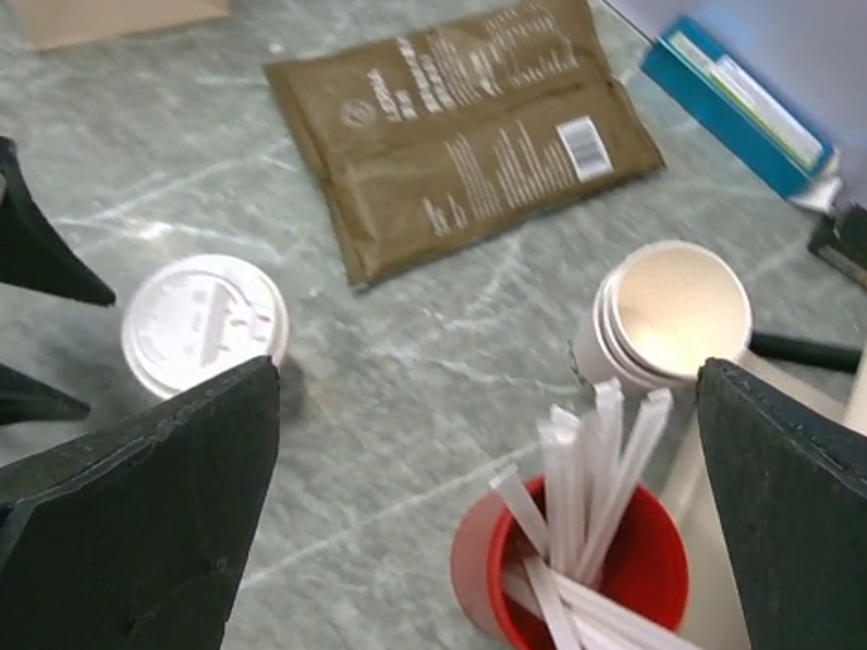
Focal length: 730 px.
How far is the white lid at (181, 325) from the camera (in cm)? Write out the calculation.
True span ≈ 8.5 cm
Edges: (123, 343), (280, 296)
Apparent span = √((280 − 123)² + (343 − 296)²) = 164 px
Depth = focal length × true span ÷ apparent span = 730 × 8.5 ÷ 164 = 37.8 cm
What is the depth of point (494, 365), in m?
0.553
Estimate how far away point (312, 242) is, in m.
0.554
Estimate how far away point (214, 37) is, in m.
0.593
